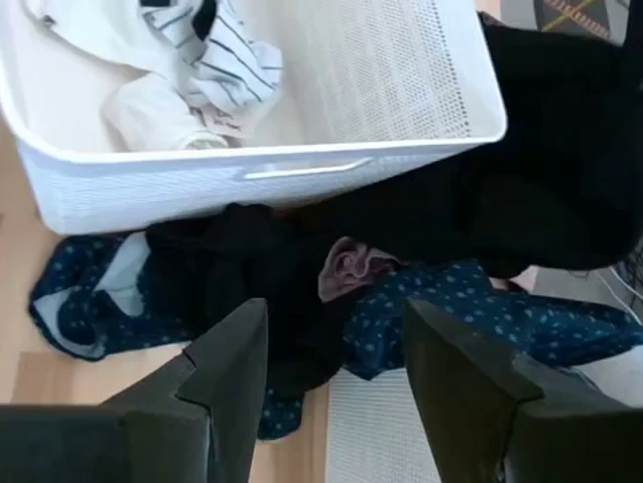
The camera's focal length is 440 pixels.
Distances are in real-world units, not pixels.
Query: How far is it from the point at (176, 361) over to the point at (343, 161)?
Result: 19.4 centimeters.
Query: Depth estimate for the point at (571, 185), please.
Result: 35.5 centimeters.
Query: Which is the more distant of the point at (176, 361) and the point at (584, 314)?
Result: The point at (584, 314).
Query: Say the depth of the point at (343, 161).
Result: 24.9 centimeters.
